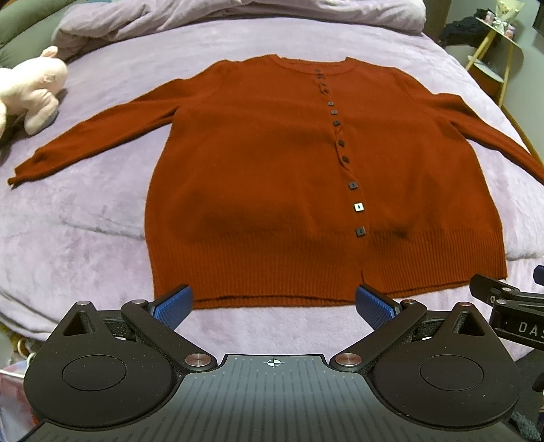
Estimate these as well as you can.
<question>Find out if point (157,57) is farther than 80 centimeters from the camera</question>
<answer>No</answer>
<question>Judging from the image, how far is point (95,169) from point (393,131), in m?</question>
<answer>0.454 meters</answer>
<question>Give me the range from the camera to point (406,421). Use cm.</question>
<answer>3.6 centimeters</answer>
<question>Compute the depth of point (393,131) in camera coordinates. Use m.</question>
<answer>0.330 meters</answer>
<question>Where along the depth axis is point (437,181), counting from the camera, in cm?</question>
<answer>27.3 centimeters</answer>
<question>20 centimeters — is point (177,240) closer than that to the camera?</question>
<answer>No</answer>
